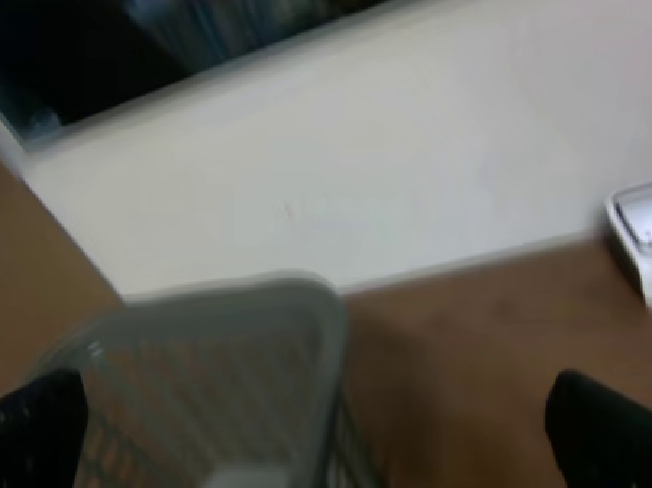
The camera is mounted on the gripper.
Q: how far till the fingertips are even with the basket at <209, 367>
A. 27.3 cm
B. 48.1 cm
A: A. 27.3 cm
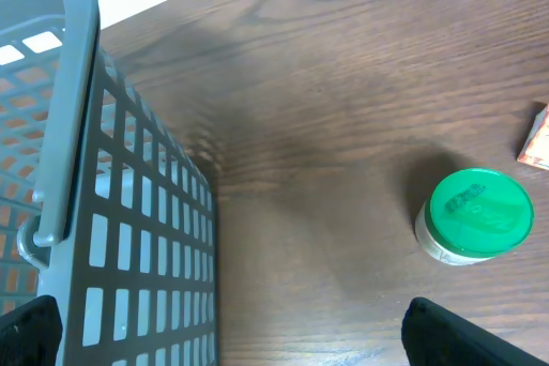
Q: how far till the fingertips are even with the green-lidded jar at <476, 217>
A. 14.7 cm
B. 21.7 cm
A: A. 14.7 cm
